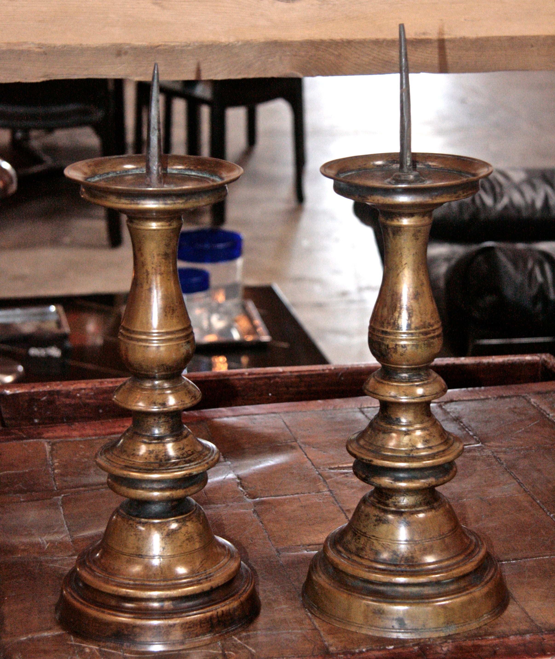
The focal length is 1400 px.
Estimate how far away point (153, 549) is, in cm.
102.2
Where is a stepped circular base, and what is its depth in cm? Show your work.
Pixel: (156, 614)
Edges: (56, 616), (257, 612)
Span in the image = sqrt((257 - 56)^2 + (616 - 612)^2) = 201 px
Real span ≈ 14.7 cm
Depth = focal length * real span / span in the image = 1400 * 14.7 / 201 = 102.4 cm
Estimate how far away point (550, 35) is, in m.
1.26
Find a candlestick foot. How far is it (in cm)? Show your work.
Pixel: (159, 581)
Edges: (62, 589), (251, 575)
Span in the image = sqrt((251 - 62)^2 + (589 - 575)^2) = 190 px
Real span ≈ 13.9 cm
Depth = focal length * real span / span in the image = 1400 * 13.9 / 190 = 102.4 cm
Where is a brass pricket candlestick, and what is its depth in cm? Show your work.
Pixel: (404, 436)
Edges: (399, 26), (404, 634)
Span in the image = sqrt((404 - 399)^2 + (634 - 26)^2) = 608 px
Real span ≈ 44.6 cm
Depth = focal length * real span / span in the image = 1400 * 44.6 / 608 = 102.7 cm
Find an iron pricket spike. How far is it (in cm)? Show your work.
Pixel: (404, 105)
Edges: (401, 23), (405, 172)
Span in the image = sqrt((405 - 401)^2 + (172 - 23)^2) = 149 px
Real span ≈ 10.3 cm
Depth = focal length * real span / span in the image = 1400 * 10.3 / 149 = 96.8 cm
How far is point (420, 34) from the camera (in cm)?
123.2
